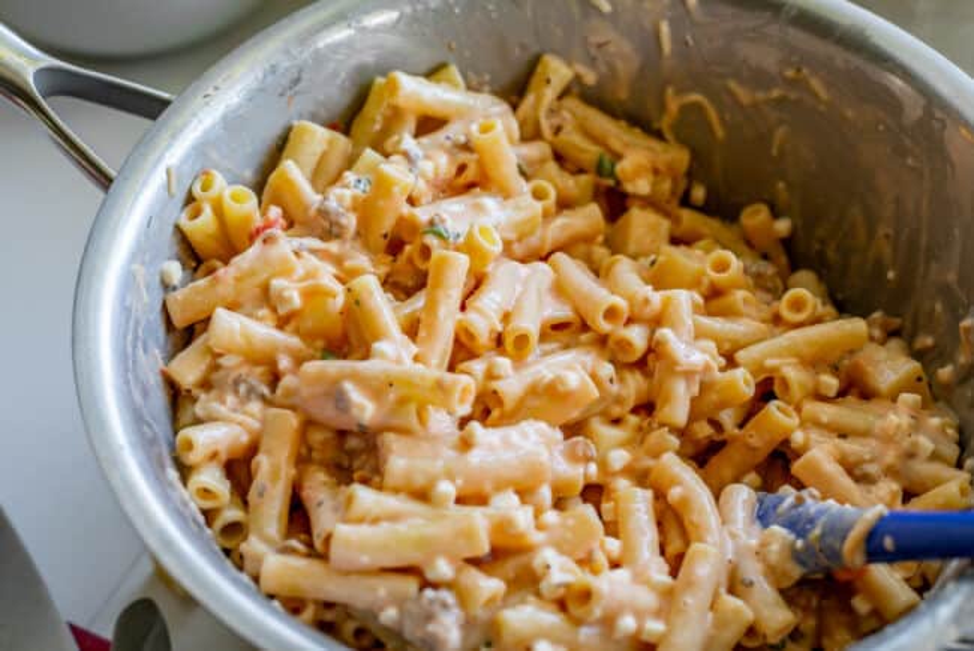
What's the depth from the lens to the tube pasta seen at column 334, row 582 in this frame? around 21.3 inches
